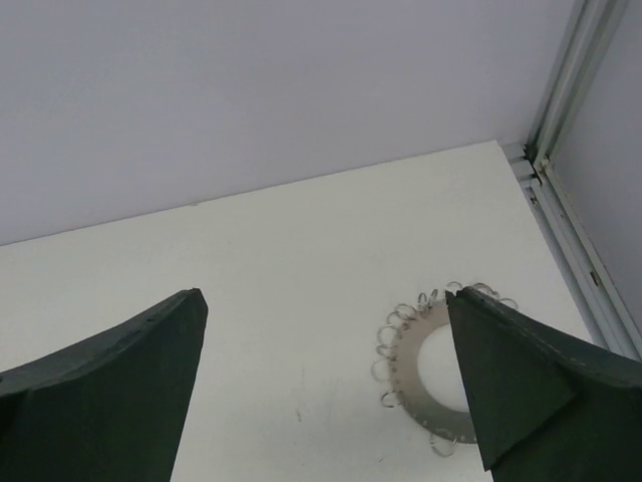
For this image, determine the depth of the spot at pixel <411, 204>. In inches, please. ~20.6 in
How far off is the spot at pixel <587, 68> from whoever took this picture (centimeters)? ~42.4 cm
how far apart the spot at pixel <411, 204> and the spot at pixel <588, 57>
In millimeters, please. ~230 mm
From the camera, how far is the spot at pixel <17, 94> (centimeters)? ~39.2 cm
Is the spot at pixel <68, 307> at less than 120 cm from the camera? Yes
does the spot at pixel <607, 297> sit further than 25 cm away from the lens Yes
